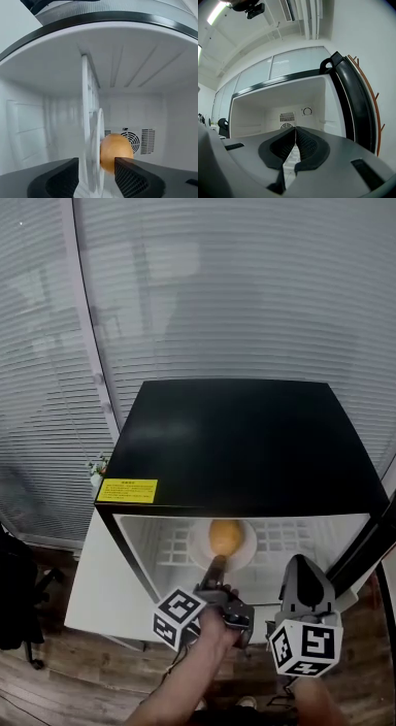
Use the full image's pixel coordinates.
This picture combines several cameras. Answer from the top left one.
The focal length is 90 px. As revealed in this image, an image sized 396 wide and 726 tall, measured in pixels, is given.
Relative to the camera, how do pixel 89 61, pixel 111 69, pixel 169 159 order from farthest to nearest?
pixel 169 159 → pixel 111 69 → pixel 89 61

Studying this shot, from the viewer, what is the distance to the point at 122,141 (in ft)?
0.339

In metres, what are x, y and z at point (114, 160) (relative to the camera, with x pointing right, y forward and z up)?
(0.019, 0.088, -0.076)

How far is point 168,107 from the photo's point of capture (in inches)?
9.17

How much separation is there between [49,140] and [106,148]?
0.666 ft

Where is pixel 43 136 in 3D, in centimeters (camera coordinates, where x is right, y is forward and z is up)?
(-15.0, 19.0, -9.4)

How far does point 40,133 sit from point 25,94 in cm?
10.3

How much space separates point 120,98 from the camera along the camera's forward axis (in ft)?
0.877

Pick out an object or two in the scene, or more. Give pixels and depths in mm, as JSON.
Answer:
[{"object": "food", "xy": [115, 148], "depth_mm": 95}]

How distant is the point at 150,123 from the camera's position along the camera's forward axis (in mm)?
247

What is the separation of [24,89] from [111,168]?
21.9cm

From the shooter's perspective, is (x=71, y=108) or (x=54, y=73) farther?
(x=71, y=108)

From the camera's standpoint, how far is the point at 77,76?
159mm

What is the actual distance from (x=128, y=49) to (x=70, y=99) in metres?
0.212

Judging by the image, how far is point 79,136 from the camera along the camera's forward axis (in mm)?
241

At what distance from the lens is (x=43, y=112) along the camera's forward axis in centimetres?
20.5

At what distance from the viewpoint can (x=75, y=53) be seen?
10.2 centimetres

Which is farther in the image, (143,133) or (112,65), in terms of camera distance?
(143,133)
